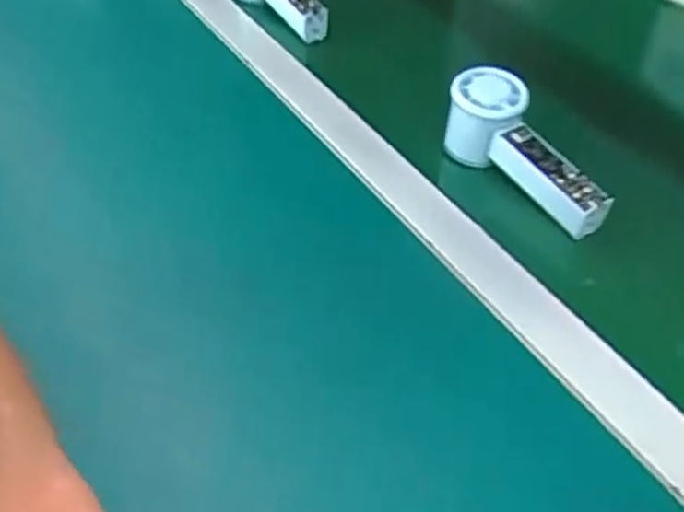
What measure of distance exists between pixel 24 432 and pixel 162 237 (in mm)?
804

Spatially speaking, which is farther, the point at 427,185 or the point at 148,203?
the point at 148,203

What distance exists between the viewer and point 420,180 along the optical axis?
0.56 metres

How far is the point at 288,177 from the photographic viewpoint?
760 mm

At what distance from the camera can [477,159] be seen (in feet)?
1.80

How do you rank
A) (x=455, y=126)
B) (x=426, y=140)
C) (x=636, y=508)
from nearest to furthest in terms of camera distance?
(x=636, y=508) → (x=455, y=126) → (x=426, y=140)

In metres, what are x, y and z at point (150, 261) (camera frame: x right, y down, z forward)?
(-0.309, 0.008, 1.150)

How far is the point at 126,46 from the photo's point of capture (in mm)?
861

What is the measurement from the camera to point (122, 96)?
36.23 inches

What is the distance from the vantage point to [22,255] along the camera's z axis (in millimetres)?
1226

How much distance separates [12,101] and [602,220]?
898 mm

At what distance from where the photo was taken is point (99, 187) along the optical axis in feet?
3.56

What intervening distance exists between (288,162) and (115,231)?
522 mm

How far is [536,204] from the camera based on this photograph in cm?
49.5

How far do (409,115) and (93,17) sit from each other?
457 millimetres

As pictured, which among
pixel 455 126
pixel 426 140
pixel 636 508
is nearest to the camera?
pixel 636 508

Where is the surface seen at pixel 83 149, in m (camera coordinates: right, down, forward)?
(-0.377, -0.155, 1.038)

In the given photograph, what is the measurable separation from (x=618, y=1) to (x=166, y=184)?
61.9cm

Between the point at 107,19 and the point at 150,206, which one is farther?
the point at 150,206

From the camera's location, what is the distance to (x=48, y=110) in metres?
1.03

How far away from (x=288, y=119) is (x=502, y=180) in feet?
0.70

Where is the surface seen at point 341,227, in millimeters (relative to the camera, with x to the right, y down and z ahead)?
(0, -28, 701)

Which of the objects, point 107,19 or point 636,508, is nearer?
point 636,508
